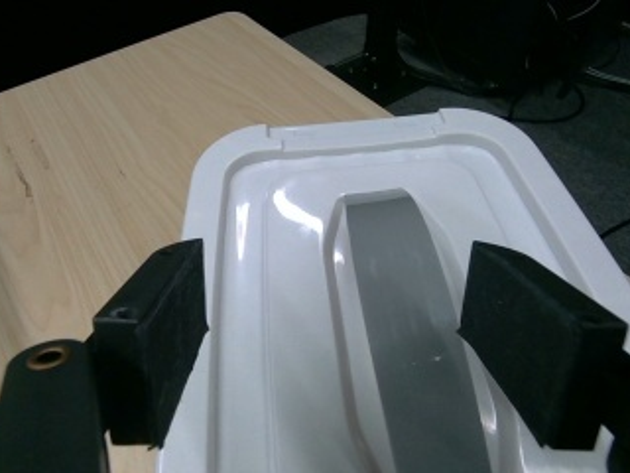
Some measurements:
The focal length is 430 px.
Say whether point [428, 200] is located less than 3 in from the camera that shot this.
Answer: no
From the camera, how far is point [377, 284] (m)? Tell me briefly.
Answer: Point [377, 284] has a depth from the camera of 0.125 m.
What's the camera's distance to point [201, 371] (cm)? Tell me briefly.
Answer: From the viewpoint of this photo, point [201, 371] is 14.3 cm away.
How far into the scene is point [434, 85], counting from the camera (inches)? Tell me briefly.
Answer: Point [434, 85] is at a depth of 65.9 in.
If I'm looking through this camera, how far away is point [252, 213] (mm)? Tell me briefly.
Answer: From the viewpoint of this photo, point [252, 213] is 195 mm away.
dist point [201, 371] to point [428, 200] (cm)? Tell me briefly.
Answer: distance from point [201, 371] to point [428, 200] is roughly 12.7 cm
